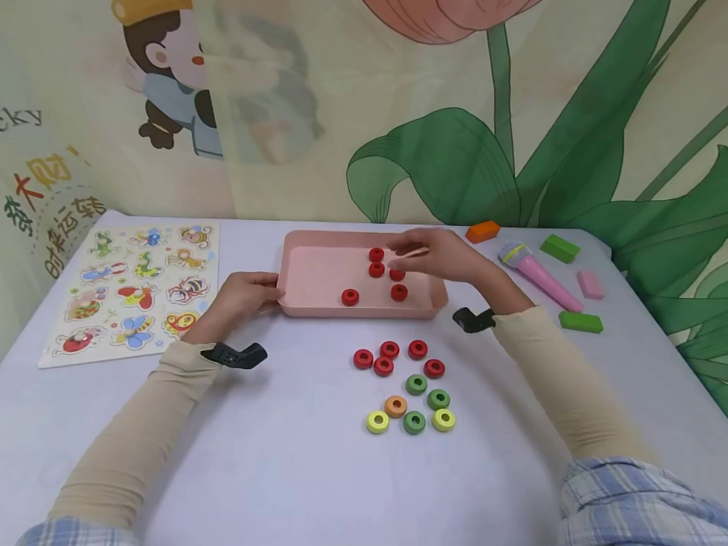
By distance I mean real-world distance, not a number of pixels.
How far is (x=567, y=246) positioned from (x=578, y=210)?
0.375 ft

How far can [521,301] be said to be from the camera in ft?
1.41

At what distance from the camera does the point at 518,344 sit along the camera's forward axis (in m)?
0.41

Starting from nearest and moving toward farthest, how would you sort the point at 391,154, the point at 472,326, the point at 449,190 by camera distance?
the point at 472,326 → the point at 391,154 → the point at 449,190

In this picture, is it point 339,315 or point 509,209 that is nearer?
point 339,315

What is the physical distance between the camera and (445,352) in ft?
1.78

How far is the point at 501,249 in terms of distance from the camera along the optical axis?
2.333 feet

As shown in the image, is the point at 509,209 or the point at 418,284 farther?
the point at 509,209

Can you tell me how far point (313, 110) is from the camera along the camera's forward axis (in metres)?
0.54

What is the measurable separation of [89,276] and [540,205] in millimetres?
827

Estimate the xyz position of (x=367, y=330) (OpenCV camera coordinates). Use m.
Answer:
(0.005, 0.100, 0.560)

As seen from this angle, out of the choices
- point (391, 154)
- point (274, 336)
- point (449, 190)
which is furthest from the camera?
point (449, 190)

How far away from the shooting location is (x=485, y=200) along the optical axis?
2.312 feet

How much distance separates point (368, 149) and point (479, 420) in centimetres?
49.1

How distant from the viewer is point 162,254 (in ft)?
2.00

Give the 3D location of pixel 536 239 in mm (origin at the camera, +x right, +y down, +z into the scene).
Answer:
(354, -77, 744)

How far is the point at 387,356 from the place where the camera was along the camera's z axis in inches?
20.23

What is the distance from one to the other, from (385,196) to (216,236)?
0.33 metres

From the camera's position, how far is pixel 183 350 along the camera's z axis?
1.283 feet

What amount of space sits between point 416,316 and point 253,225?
361 millimetres

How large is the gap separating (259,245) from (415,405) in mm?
396

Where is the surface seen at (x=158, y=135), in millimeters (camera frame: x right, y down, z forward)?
(-326, -241, 559)

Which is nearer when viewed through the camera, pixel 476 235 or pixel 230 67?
pixel 230 67
